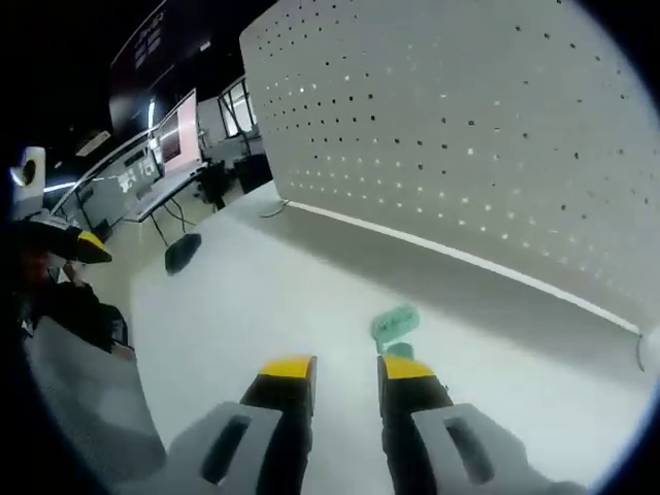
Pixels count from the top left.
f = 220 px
The distance between the lens and the spot at (326, 203) is 343 mm.
Between the spot at (506, 363) and the spot at (298, 143), the nearer to the camera turns out to be the spot at (506, 363).
The depth of the spot at (158, 293) is 271 mm.
A string stretched from the spot at (298, 143) to the spot at (326, 203) would measure 106 mm.
Comparing the spot at (408, 128) with the spot at (486, 354), the nearer to the camera is the spot at (486, 354).
The picture puts the spot at (171, 353) at a depth of 181 mm.
The actual distance between the spot at (171, 353) and the spot at (158, 293) is close to 153 mm.
The vector from the spot at (506, 363) to the spot at (486, 354) has a length of 24 mm.
